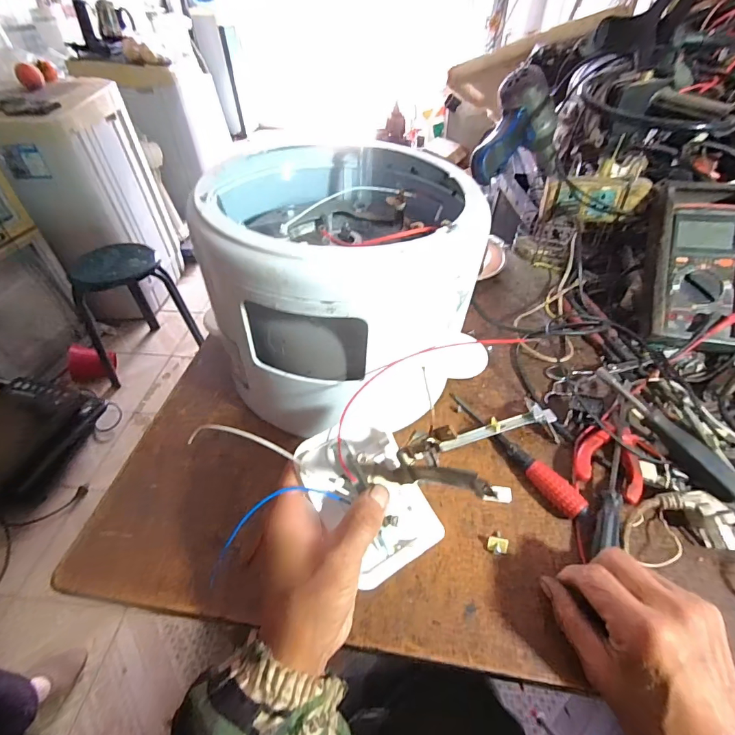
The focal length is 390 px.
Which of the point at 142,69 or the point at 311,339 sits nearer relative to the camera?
the point at 311,339

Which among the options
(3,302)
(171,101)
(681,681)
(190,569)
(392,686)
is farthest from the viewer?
(171,101)

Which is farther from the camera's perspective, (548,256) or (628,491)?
(548,256)

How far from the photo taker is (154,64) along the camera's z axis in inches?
66.13

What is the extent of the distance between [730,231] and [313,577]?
627mm

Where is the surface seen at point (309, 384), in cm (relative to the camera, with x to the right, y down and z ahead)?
(-5.0, 1.4, 33.8)

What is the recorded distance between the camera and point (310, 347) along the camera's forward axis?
1.089 ft

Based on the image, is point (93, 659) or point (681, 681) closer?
point (681, 681)

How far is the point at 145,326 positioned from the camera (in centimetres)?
161.1

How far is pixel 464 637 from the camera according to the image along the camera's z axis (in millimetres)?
290

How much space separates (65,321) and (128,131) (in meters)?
0.76

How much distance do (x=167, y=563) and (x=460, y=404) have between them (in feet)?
1.02

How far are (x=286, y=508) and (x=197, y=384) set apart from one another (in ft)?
0.75

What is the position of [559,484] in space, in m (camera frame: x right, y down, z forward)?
(0.172, 0.105, 0.353)

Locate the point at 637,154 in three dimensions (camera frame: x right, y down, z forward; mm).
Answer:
(404, -318, 587)

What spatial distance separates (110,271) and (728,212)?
153.5 cm

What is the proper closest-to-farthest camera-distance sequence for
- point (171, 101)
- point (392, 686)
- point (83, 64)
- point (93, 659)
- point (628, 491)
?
1. point (628, 491)
2. point (392, 686)
3. point (93, 659)
4. point (83, 64)
5. point (171, 101)

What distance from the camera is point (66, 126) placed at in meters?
1.22

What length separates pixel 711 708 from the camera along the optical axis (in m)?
0.23

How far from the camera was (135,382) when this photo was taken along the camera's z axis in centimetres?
136.2

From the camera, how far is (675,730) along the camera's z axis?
23.0cm

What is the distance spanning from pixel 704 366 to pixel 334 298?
0.50 meters

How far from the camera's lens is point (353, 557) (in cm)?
25.1
